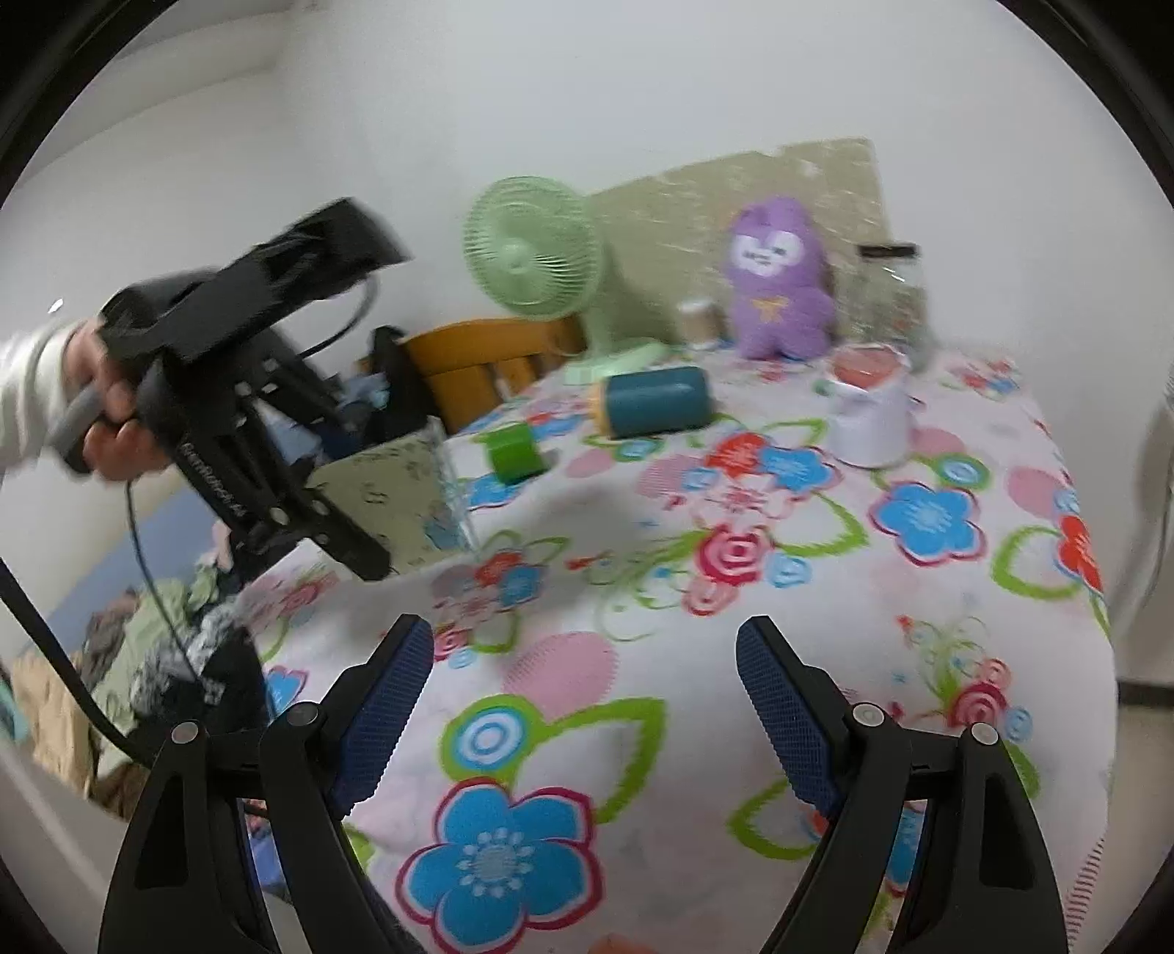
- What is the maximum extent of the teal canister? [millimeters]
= 109
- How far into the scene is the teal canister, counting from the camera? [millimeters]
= 393
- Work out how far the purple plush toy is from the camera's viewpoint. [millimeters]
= 465
